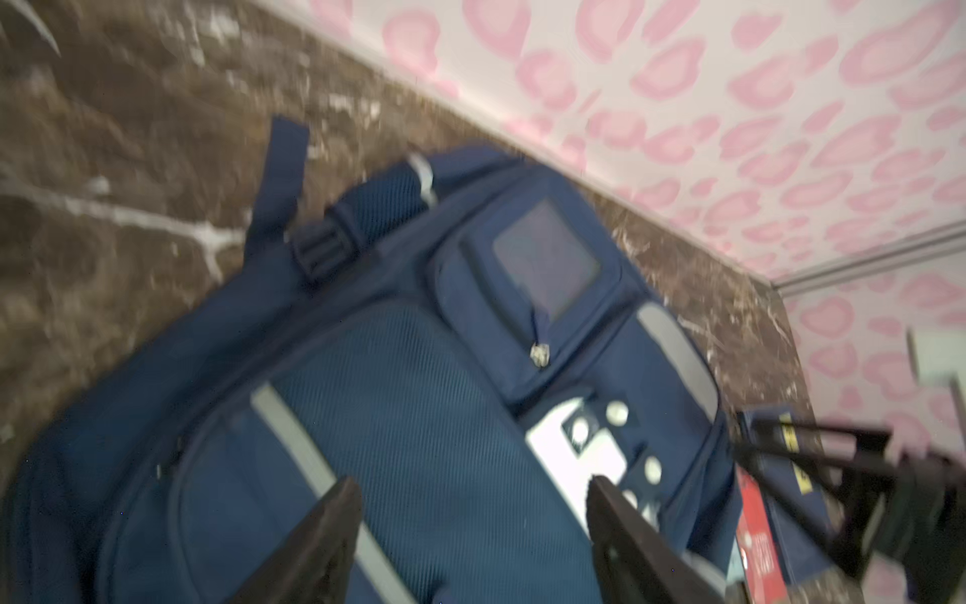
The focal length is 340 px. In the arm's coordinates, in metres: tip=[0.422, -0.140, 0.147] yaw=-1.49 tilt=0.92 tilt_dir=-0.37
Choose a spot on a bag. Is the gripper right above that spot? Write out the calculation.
Bag: pixel (398, 398)
Going straight down, the gripper lands at: (379, 468)
Offset right in the image ≈ 0.009 m
Offset up in the image ≈ 0.031 m
Image right, in the arm's axes = (cos(yaw), sin(yaw)) = (cos(-1.49), sin(-1.49)) = (0.081, -0.997)
Image up, in the arm's axes = (-sin(yaw), cos(yaw)) = (0.997, 0.081)
Move = offset right * image right + offset up * image up = 0.009 * (0.081, -0.997) + 0.031 * (0.997, 0.081) = (0.032, -0.006) m
Target = tip + move = (0.422, -0.140) + (0.032, -0.006) = (0.454, -0.146) m
Length of the move = sqrt(0.032^2 + (-0.006)^2) = 0.033 m
Lined up (within 0.02 m)? 0.033 >= 0.02, so no
